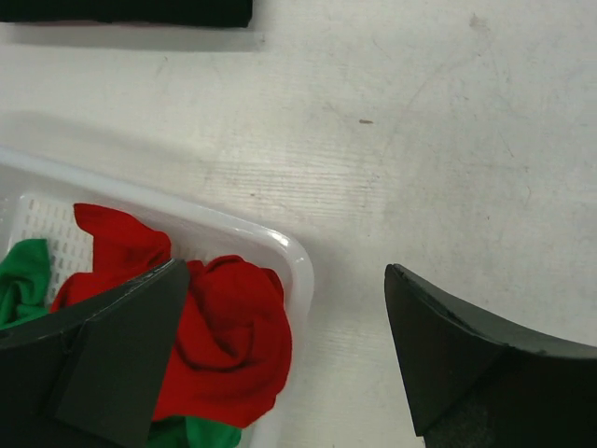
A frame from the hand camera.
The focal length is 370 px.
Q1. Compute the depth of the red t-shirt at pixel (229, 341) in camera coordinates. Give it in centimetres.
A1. 20.9

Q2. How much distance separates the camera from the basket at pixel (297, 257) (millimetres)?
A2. 242

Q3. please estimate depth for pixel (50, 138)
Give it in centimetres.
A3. 37.0

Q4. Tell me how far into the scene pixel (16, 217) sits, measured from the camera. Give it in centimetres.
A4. 36.8

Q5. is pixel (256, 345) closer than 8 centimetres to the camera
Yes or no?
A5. No

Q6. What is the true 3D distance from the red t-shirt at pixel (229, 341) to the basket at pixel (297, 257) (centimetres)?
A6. 6.8

